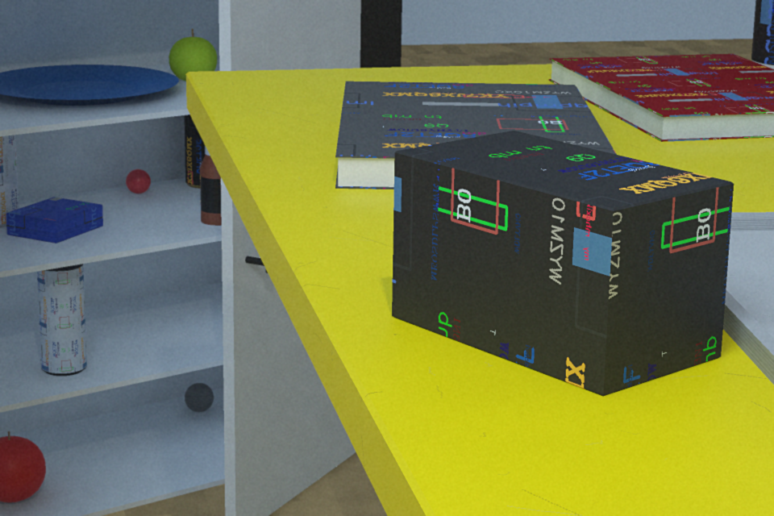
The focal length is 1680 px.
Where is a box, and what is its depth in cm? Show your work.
Pixel: (562, 257)
Edge pixels: (393, 224), (724, 302)
Size in pixels = sqrt((724 - 393)^2 + (302 - 224)^2) = 340 px
Physical size ≈ 13.9 cm
Distance from the camera = focal length * physical size / size in pixels = 1680 * 13.9 / 340 = 68.7 cm
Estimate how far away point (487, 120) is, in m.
1.021
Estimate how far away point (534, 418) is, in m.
0.603
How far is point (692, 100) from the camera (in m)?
1.105
